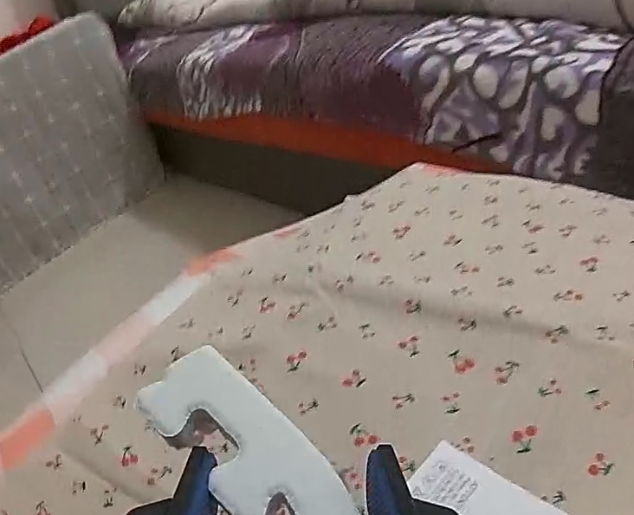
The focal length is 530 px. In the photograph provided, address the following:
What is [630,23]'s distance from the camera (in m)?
0.503

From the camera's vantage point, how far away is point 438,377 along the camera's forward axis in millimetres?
307

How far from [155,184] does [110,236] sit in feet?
0.701

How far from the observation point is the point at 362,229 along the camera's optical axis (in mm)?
457

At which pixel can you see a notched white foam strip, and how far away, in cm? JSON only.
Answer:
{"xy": [252, 427], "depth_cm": 11.3}

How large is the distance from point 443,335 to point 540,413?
0.086 metres

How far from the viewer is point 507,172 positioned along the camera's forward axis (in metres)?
0.550

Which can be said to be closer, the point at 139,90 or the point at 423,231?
the point at 423,231

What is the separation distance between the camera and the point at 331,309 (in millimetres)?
378

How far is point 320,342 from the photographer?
35.6cm

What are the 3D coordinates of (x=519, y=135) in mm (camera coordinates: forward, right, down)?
(521, 210, -131)

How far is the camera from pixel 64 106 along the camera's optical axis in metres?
1.166

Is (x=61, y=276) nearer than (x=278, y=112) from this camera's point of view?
No

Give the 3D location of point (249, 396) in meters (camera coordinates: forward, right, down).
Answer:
(0.118, -0.015, 0.031)

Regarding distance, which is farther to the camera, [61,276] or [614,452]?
[61,276]

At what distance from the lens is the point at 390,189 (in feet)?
1.675

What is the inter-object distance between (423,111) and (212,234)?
2.003 feet

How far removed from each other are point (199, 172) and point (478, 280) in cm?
105.8
